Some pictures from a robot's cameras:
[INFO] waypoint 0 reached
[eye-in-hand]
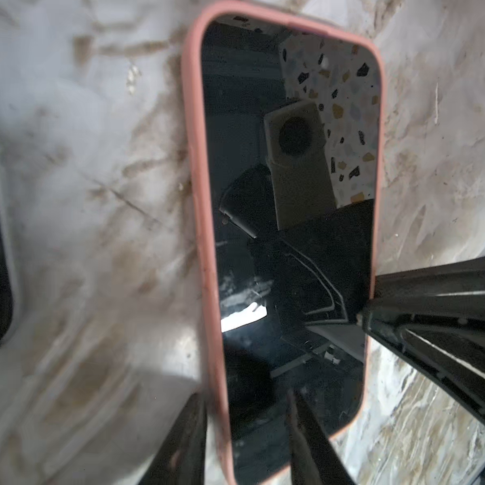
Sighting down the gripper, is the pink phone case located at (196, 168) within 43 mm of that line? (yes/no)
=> No
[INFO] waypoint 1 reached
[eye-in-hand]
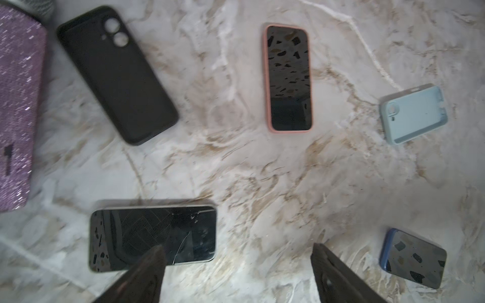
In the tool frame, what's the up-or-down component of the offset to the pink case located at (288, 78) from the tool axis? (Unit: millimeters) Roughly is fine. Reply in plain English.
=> Target offset 74 mm up.
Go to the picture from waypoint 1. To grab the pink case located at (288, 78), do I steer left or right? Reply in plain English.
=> Right.
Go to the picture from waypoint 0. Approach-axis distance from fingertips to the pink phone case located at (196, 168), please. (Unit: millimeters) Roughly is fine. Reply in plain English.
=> Approx. 16 mm.
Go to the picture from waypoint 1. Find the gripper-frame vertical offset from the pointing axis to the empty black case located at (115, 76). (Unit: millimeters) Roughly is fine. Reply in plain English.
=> Jog 79 mm up.
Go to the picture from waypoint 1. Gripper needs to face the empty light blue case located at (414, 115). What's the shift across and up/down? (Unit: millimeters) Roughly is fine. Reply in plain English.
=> The move is 332 mm right and 13 mm up.
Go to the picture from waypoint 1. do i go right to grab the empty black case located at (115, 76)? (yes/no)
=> No
